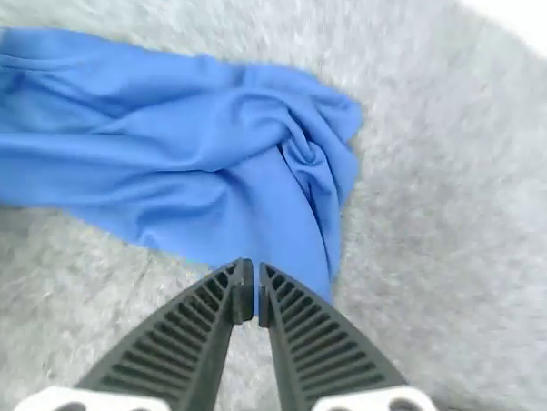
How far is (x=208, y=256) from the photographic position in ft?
0.834

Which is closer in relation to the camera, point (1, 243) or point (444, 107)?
point (1, 243)

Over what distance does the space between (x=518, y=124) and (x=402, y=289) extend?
0.162m

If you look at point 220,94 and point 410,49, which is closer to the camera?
point 220,94

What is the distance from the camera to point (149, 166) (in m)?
0.246

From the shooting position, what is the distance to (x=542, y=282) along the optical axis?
0.322 m

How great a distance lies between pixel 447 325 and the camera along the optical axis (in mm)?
309

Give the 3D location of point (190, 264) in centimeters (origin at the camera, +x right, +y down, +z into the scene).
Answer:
(-5.7, 4.0, 28.3)

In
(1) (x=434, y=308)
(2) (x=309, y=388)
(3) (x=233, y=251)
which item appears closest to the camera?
(2) (x=309, y=388)

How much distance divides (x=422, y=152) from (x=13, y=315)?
305 mm

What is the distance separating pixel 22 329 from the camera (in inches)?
10.46

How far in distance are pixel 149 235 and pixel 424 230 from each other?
0.199 meters

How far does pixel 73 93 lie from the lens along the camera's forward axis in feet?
0.848

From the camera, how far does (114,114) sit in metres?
0.263

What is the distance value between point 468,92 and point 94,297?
0.311 meters

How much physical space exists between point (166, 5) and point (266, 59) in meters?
0.077

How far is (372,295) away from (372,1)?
0.718 ft

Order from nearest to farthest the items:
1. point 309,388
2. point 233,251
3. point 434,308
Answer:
1. point 309,388
2. point 233,251
3. point 434,308

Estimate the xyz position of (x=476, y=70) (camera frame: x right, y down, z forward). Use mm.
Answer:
(159, -106, 319)

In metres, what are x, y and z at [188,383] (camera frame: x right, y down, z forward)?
(-0.017, 0.036, 0.085)

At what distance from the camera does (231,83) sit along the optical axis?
0.273m

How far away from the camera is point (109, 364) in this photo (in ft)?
0.283

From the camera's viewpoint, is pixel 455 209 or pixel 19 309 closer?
pixel 19 309
